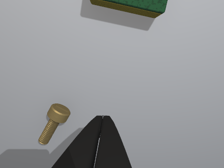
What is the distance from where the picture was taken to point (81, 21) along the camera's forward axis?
23.6 cm

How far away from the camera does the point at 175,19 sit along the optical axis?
238 millimetres

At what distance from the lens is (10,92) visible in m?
0.257

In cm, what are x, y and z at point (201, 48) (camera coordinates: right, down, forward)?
(14.0, -5.5, 24.8)

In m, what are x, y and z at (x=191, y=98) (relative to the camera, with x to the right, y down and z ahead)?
(0.132, 0.023, 0.265)

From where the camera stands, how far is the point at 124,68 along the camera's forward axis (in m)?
0.252

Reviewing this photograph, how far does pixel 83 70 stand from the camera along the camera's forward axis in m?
0.252

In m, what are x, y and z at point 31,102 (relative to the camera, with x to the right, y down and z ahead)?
(-0.124, 0.029, 0.262)

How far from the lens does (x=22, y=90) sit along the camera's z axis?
0.843 feet

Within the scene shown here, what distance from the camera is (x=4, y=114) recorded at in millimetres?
265

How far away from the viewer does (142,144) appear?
0.925ft

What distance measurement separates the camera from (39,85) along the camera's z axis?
256mm
